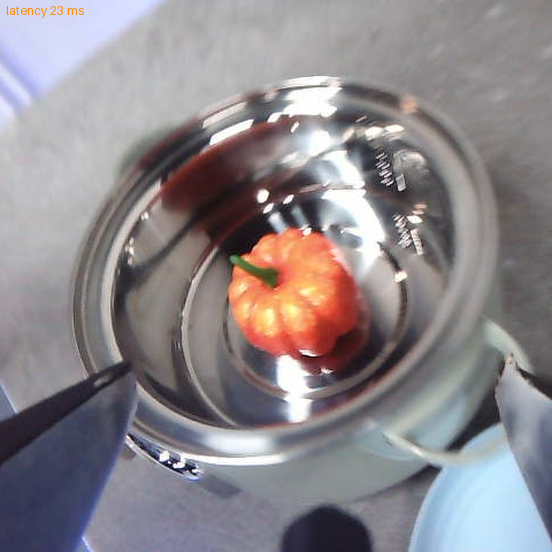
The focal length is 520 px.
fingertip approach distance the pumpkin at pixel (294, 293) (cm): 15.5
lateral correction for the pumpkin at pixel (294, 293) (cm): left 1.3
